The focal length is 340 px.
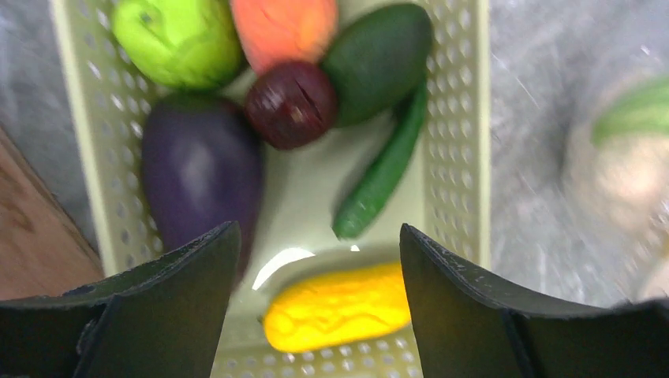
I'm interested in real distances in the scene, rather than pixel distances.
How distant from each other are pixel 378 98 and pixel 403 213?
102mm

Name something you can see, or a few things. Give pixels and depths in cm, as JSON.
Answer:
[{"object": "dark green avocado", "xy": [379, 59], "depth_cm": 19.4}, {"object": "tray", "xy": [461, 118], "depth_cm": 19.8}, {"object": "purple eggplant", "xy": [201, 169], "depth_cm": 18.6}, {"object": "cucumber", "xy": [383, 173], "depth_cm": 23.5}]

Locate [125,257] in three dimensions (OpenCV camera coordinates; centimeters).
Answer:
(-11.3, 3.6, 18.4)

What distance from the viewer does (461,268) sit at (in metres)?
0.095

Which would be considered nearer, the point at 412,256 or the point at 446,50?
the point at 412,256

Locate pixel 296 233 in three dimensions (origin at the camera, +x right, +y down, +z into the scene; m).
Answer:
(-0.029, 0.033, 0.264)

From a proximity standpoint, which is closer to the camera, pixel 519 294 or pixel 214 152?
pixel 519 294

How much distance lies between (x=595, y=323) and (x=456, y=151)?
18.1 centimetres

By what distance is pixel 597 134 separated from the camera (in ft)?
0.671

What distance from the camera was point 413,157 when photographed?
26.2cm

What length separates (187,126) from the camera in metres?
0.183

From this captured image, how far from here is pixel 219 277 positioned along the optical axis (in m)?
0.121

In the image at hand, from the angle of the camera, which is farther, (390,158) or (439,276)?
(390,158)

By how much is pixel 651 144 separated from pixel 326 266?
0.215 meters

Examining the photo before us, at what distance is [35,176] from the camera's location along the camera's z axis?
0.239 m

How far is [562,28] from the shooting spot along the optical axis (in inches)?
10.22

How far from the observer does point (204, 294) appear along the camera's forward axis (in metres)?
0.108

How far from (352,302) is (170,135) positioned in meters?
0.155
